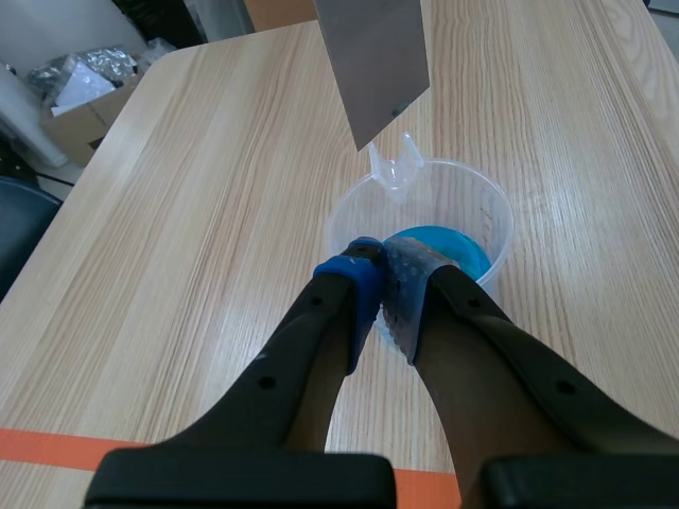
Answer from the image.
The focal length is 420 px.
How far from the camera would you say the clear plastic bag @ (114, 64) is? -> 193.7 centimetres
